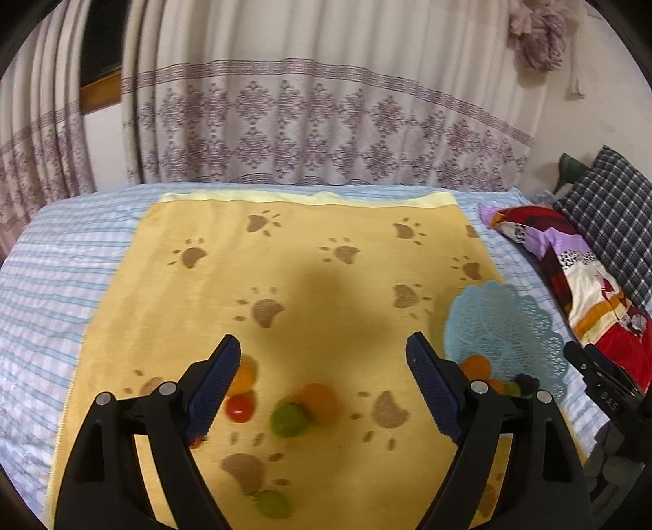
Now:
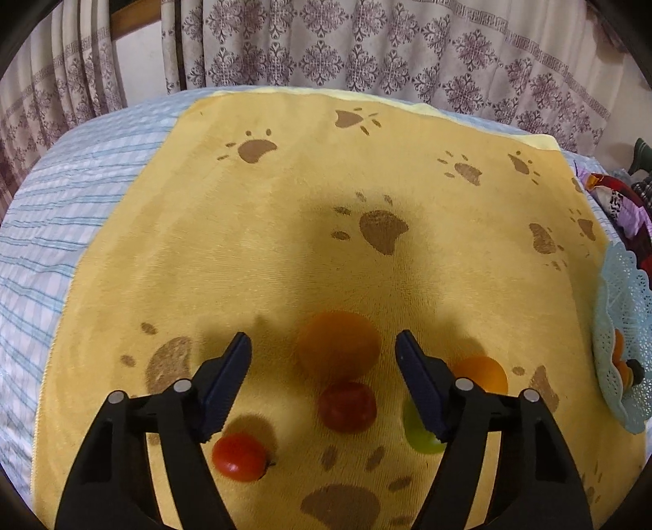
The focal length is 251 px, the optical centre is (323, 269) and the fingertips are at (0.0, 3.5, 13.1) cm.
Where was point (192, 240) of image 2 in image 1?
[157, 323]
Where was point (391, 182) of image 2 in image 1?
[278, 275]
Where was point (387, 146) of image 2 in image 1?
[282, 243]
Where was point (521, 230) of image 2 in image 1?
[385, 293]
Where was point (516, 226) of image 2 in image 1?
[381, 291]
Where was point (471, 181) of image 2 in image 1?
[346, 261]
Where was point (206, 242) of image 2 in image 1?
[165, 324]
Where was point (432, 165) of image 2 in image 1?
[314, 254]
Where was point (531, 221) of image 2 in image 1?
[399, 282]
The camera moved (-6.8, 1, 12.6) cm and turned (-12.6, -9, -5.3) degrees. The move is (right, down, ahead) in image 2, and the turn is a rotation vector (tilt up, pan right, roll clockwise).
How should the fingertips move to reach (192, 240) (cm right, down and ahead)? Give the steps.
In image 1: (157, 323)
Lens distortion: too large to triangulate
Depth by eye ≈ 16.2 cm
Right of the camera ≈ -9.4 cm
Down from the camera ≈ -2.1 cm
From the fingertips = (right, down, depth) - fingertips = (-9.4, -2.1, 16.2) - (0.0, 3.5, 13.1) = (-9.4, -5.6, 3.1) cm
If I closed now, would that point be between the fingertips? no
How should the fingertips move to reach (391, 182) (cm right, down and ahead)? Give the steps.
In image 1: (278, 275)
Lens distortion: too large to triangulate
Depth by eye ≈ 21.5 cm
Right of the camera ≈ 6.3 cm
Down from the camera ≈ -8.0 cm
From the fingertips = (right, down, depth) - fingertips = (6.3, -8.0, 21.5) - (0.0, 3.5, 13.1) = (6.3, -11.5, 8.4) cm
If I closed now, would that point be between the fingertips? no
